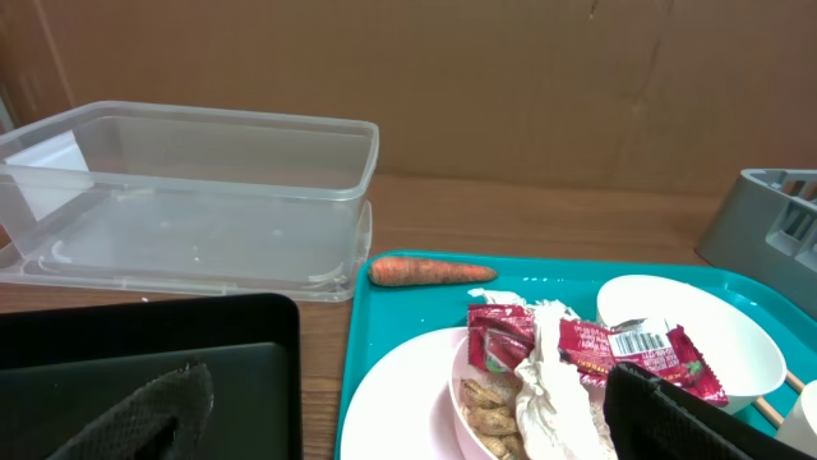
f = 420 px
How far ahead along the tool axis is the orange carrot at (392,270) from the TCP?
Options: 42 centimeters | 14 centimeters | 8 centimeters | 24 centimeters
24 centimeters
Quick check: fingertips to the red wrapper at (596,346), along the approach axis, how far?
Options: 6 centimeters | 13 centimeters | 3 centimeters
13 centimeters
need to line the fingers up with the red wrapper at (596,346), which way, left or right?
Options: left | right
right
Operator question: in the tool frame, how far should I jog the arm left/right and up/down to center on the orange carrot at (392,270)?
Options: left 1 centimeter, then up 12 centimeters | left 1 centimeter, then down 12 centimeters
left 1 centimeter, then down 12 centimeters
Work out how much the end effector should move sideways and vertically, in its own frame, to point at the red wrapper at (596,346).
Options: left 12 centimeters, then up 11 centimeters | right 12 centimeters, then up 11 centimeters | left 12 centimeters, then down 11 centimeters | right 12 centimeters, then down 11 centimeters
right 12 centimeters, then down 11 centimeters
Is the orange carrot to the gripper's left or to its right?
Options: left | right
left
